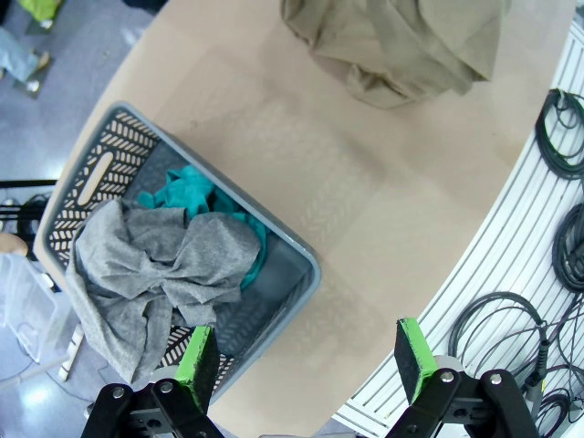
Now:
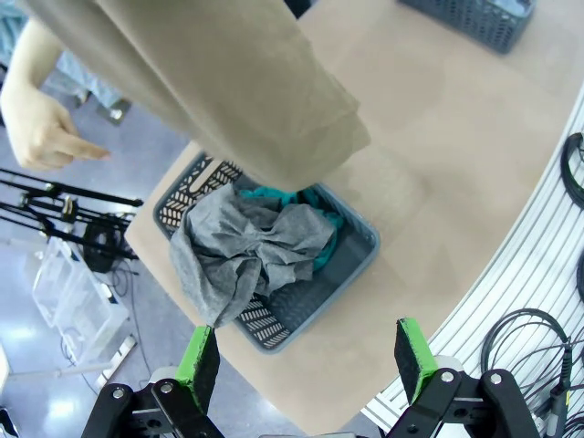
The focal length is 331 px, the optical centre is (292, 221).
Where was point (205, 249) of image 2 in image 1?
[102, 289]
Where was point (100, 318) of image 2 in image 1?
[48, 309]
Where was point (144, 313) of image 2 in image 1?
hidden
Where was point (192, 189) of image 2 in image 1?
[81, 201]
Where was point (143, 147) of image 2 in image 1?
[63, 118]
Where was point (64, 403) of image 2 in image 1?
[36, 402]
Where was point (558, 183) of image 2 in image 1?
[533, 147]
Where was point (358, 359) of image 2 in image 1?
[308, 380]
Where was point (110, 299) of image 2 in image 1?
[53, 289]
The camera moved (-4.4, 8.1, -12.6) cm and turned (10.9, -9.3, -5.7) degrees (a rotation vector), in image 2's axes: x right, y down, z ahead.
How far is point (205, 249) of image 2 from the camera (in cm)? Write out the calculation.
Same point in image 1: (102, 289)
Lens distortion: too large to triangulate
Depth: about 46.7 cm
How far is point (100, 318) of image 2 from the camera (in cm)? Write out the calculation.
Same point in image 1: (48, 309)
Lens distortion: too large to triangulate
Depth: about 170.9 cm
